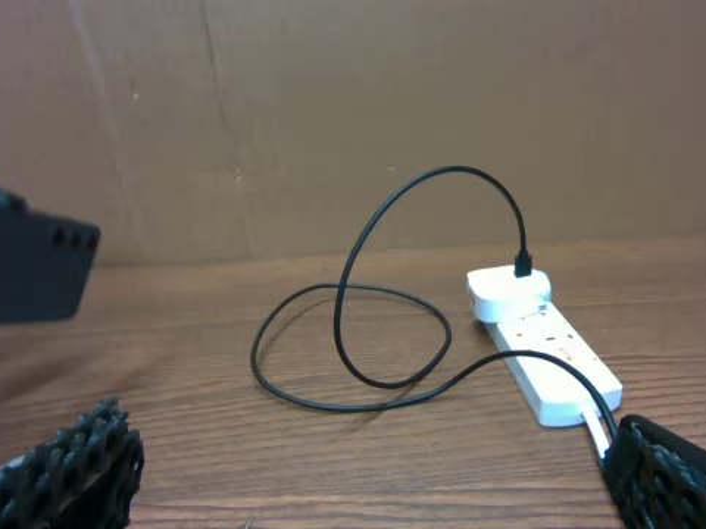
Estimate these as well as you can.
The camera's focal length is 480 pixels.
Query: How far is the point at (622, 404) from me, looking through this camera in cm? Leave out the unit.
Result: 33.8
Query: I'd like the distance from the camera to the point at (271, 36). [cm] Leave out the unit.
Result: 53.4
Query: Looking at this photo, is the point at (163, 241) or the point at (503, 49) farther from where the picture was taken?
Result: point at (163, 241)
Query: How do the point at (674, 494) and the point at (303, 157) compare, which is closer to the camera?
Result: point at (674, 494)
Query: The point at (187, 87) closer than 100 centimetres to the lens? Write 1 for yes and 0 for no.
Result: 1
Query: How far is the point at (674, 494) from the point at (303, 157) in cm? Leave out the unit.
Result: 55.6
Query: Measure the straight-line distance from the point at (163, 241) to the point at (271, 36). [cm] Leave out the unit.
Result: 30.0
